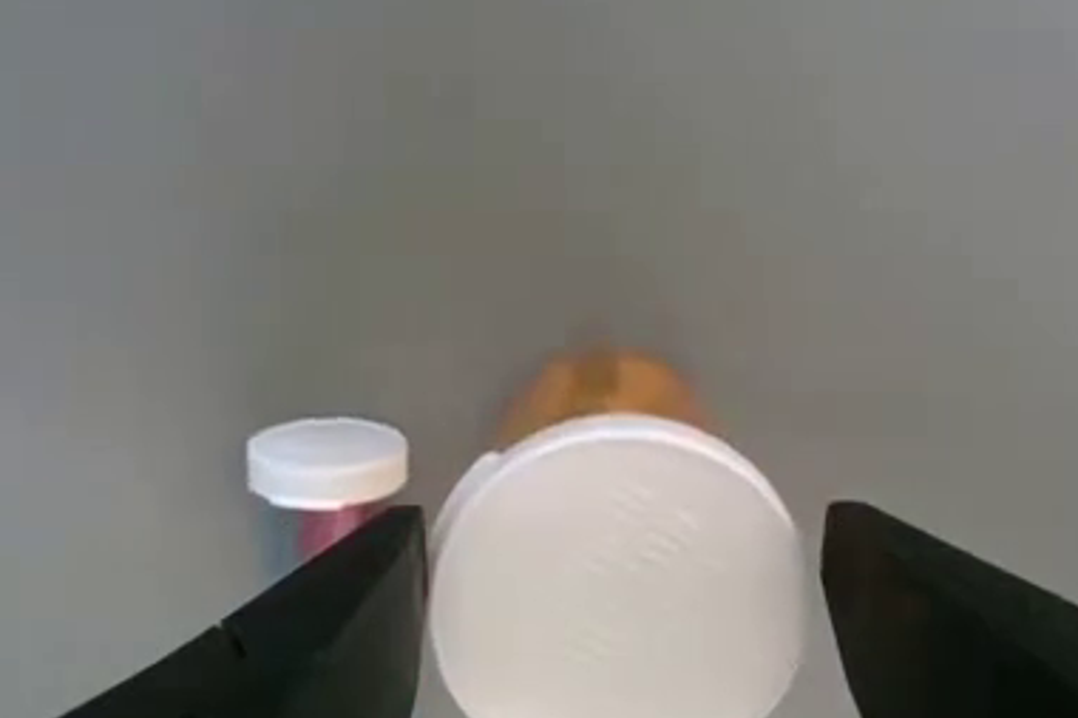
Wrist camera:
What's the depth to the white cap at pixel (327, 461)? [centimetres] 15.3 centimetres.
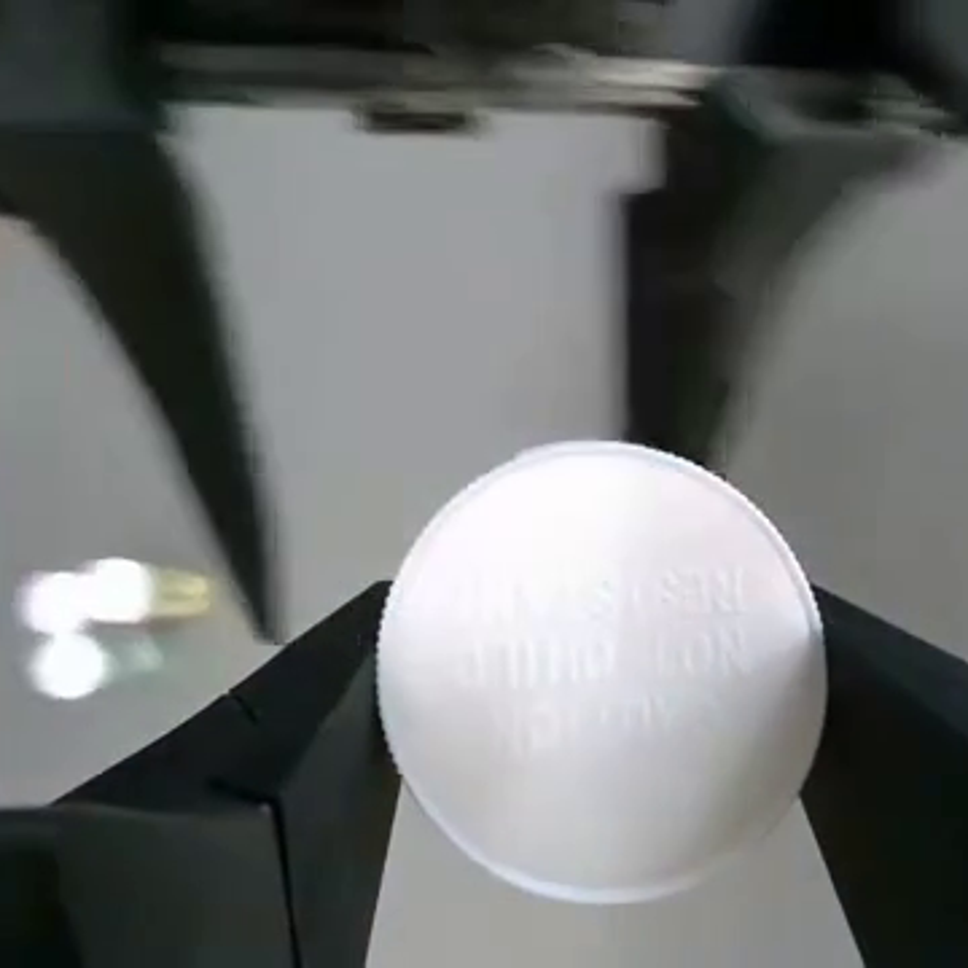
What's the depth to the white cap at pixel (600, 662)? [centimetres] 8.4 centimetres.
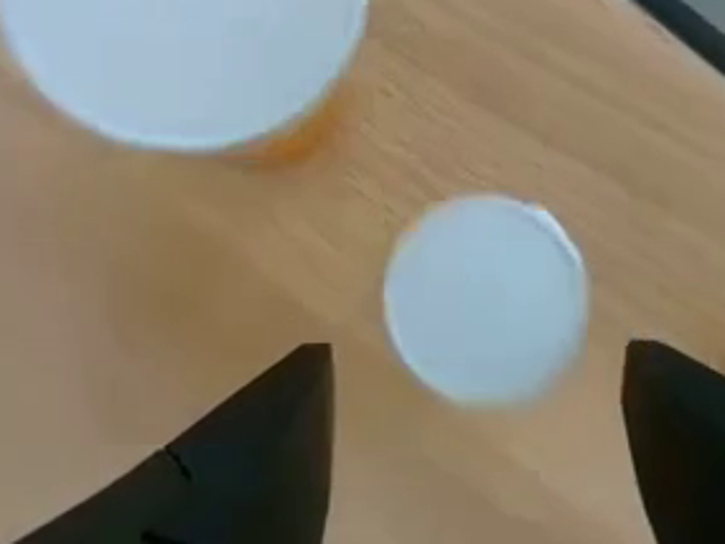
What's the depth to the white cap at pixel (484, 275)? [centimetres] 10.9 centimetres.
